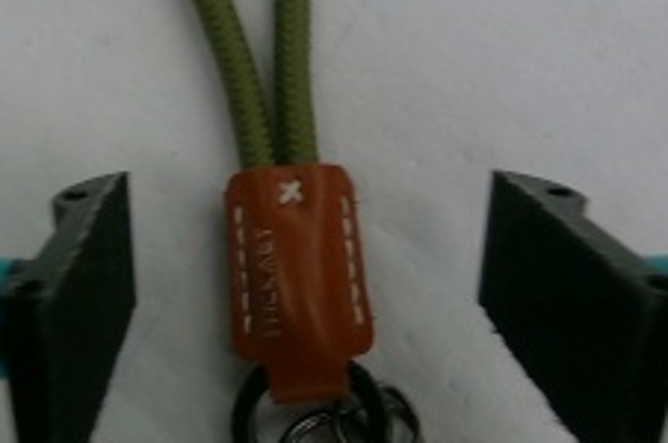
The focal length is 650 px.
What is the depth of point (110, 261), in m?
0.088
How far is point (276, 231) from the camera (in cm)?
10.8
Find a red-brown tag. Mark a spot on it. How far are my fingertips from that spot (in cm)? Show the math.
Where the fingertips would meet: pixel (292, 231), depth ≈ 11.2 cm
Red-brown tag: pixel (297, 261), depth ≈ 10.7 cm
Forward = object depth - fingertip depth = 10.7 - 11.2 = -0.5 cm
Right of the fingertips ≈ 0.0 cm
Down from the fingertips ≈ 0.5 cm
Straight-line distance = √(forward² + right² + down²) = √((-0.5)² + 0.0² + 0.5²) = 0.7 cm
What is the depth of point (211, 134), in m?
0.123
